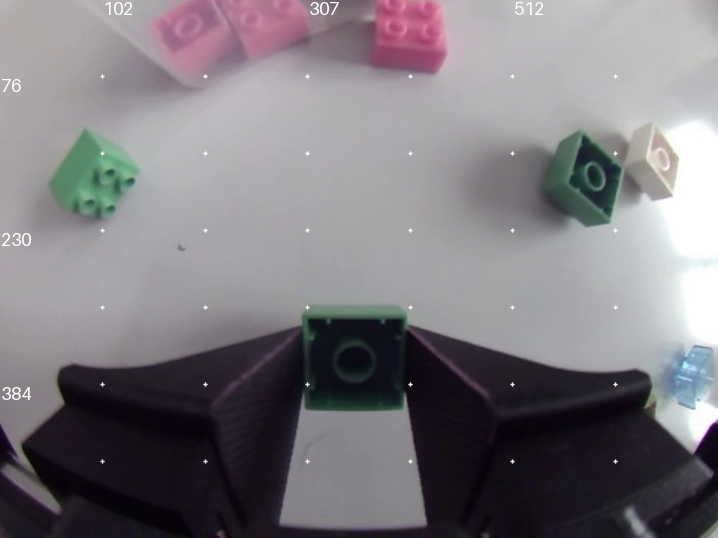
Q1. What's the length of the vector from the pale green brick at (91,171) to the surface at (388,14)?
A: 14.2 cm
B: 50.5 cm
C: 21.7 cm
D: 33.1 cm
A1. A: 14.2 cm

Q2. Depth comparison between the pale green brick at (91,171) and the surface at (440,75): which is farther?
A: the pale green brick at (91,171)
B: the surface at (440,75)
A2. B: the surface at (440,75)

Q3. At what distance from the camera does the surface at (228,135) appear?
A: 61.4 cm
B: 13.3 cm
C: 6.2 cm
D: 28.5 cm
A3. B: 13.3 cm

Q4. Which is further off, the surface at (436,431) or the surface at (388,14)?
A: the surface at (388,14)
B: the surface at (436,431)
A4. A: the surface at (388,14)

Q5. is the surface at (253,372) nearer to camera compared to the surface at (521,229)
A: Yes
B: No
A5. A: Yes

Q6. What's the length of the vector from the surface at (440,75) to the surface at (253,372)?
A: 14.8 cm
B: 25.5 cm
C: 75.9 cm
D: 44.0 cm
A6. A: 14.8 cm

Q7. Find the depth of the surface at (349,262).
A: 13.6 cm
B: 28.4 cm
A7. A: 13.6 cm

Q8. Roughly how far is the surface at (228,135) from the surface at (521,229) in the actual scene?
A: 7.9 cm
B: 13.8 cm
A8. B: 13.8 cm

